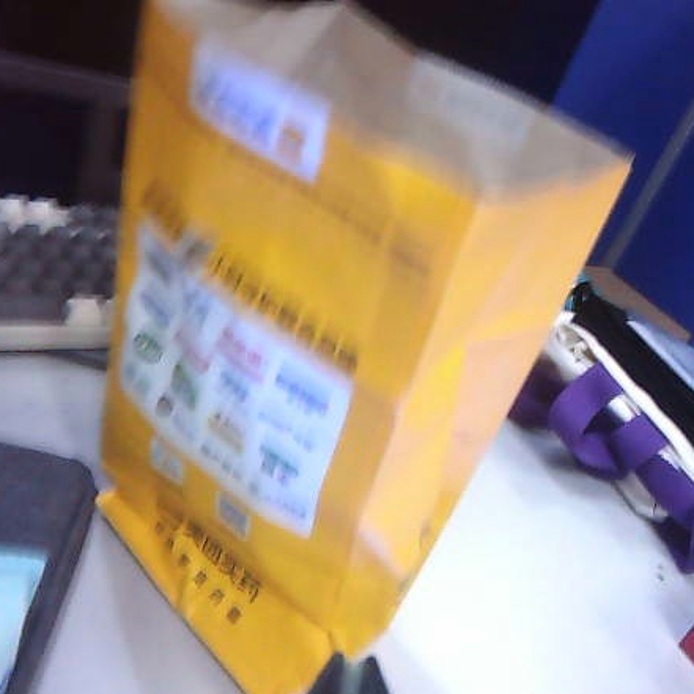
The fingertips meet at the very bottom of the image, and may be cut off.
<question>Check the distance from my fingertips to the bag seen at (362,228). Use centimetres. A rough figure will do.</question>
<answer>approx. 14 cm</answer>
